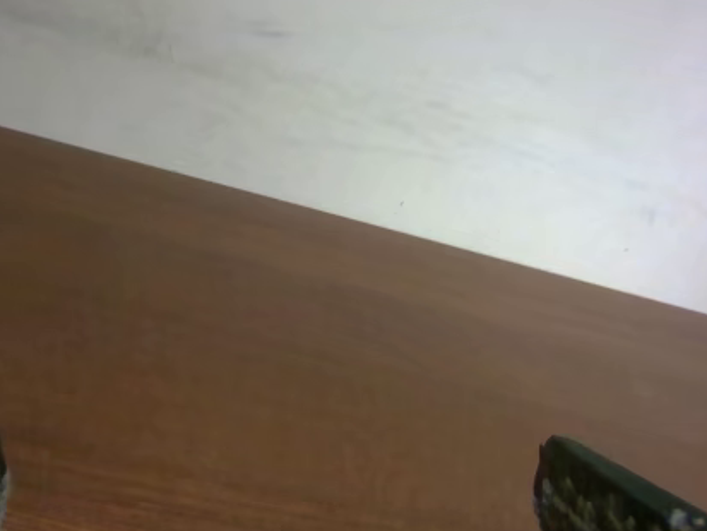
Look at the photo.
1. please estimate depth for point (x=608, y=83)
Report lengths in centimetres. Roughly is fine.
That's 59 cm.
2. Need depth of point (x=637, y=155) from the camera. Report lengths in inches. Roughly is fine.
The depth is 25 in.
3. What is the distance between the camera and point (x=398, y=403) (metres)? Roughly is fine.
It's roughly 0.39 m from the lens.
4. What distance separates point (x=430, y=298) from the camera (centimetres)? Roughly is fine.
Around 54 cm.
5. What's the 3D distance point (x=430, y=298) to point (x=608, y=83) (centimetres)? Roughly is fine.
About 29 cm, straight-line.
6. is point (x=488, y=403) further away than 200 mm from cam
Yes.
